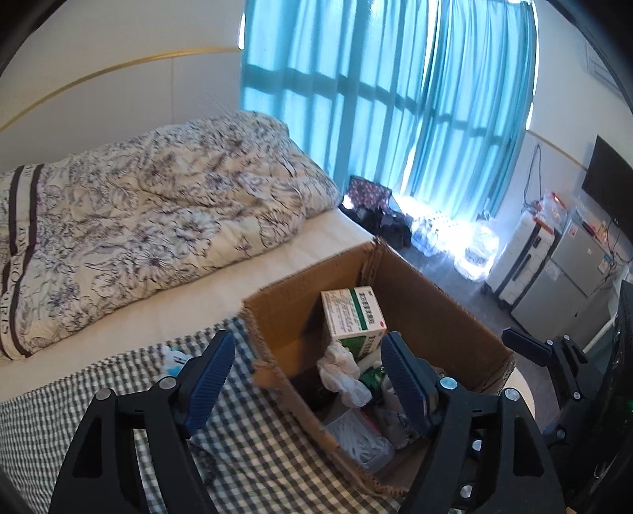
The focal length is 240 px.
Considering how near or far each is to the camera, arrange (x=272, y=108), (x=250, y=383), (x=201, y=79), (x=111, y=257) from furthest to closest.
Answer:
(x=272, y=108) → (x=201, y=79) → (x=111, y=257) → (x=250, y=383)

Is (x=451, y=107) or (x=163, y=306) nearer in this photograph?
(x=163, y=306)

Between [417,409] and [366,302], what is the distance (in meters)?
0.268

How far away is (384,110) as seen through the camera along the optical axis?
59.60 inches

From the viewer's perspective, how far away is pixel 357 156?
174.6 centimetres

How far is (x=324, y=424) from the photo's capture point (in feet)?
0.811

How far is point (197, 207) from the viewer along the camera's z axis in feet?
1.717

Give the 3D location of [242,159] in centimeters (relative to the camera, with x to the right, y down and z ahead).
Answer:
(-17.6, -30.5, 60.1)

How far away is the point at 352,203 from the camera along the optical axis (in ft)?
6.259

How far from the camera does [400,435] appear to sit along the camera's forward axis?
25.9cm

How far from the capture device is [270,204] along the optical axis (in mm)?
514

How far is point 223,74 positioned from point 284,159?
0.718 metres

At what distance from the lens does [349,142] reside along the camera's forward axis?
1.565 m

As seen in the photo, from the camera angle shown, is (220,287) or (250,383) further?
(220,287)

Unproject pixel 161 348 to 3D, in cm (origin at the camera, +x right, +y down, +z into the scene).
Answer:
(-24.7, 13.0, 34.8)

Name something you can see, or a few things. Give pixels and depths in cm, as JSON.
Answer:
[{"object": "open cardboard box", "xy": [434, 292], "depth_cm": 29.8}, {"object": "crumpled white tissue", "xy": [340, 373], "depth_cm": 27.0}, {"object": "green-and-white medicine box", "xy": [352, 314], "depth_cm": 32.2}]

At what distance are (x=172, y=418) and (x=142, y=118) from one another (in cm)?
119.8

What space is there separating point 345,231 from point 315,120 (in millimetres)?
1059
